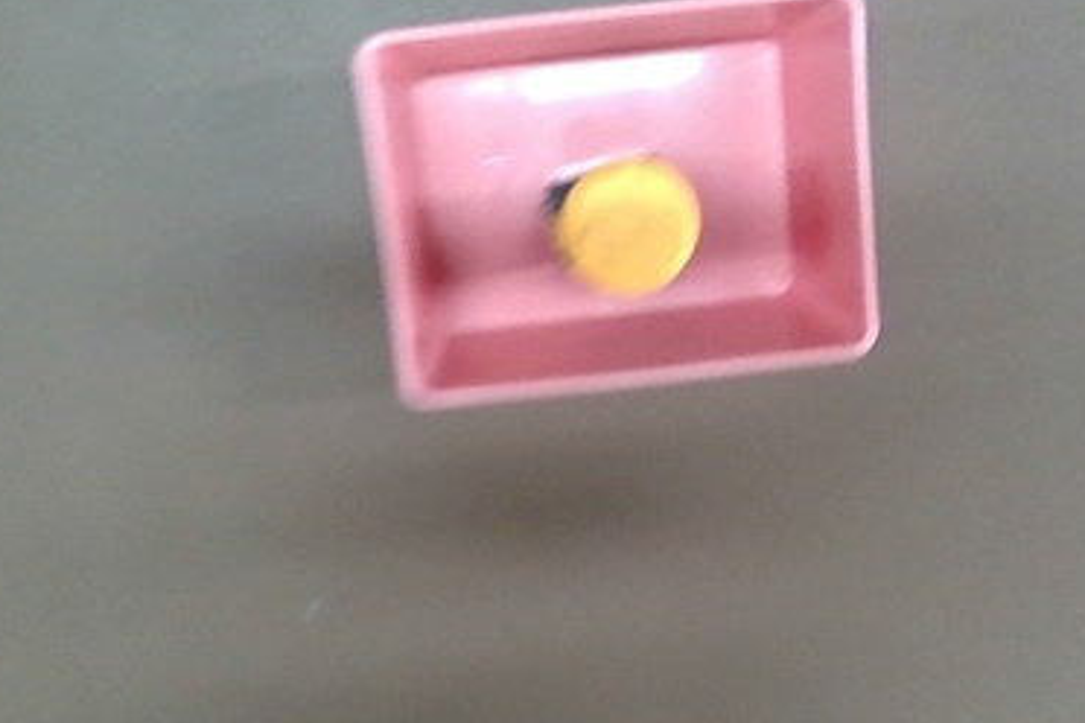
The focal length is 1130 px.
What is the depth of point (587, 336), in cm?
38.4
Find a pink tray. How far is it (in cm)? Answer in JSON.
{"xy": [736, 86], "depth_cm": 39.0}
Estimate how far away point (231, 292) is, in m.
0.40
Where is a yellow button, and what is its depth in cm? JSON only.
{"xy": [628, 223], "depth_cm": 32.0}
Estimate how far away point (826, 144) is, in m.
0.36
